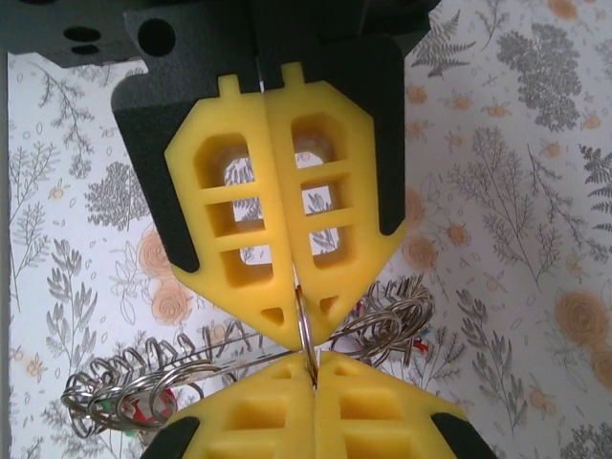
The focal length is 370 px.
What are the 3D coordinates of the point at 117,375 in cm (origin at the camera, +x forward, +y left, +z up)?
(25.9, 13.4, -10.2)

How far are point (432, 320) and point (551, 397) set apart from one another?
10.5cm

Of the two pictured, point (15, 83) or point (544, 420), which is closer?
point (544, 420)

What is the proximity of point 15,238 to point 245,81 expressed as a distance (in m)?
0.307

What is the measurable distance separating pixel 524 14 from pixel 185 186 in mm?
467

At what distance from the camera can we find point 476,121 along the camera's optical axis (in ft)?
1.149

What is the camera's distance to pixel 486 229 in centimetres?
31.8

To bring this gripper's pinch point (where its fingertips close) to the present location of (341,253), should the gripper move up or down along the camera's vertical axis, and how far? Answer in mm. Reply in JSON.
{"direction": "up", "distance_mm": 30}

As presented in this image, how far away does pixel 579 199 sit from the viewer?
335mm

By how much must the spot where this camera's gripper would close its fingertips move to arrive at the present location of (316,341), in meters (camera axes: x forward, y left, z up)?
(0.001, -0.001, 0.007)

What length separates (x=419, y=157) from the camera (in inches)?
13.15

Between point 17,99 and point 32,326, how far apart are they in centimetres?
19.6

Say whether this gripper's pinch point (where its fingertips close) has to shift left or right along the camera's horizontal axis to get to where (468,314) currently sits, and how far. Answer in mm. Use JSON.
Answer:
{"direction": "right", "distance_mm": 126}

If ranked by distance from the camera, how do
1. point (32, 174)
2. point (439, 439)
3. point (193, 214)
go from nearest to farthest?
1. point (439, 439)
2. point (193, 214)
3. point (32, 174)

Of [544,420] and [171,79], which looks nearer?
[171,79]

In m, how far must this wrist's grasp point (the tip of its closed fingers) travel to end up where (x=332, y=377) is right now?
0.019

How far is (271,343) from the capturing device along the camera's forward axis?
0.904 ft

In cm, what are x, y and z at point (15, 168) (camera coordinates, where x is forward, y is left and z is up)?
(30.1, 23.9, 4.9)

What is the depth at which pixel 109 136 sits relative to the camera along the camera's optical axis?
316 millimetres

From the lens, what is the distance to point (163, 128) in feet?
0.228

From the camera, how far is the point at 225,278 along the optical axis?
8.3 cm

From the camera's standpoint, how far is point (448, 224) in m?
0.317

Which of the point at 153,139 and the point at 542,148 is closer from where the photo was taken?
the point at 153,139

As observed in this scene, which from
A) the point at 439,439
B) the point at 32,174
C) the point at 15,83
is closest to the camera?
the point at 439,439

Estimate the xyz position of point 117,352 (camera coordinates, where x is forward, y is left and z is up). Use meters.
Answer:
(0.267, 0.138, -0.089)

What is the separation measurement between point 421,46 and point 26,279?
0.404 meters
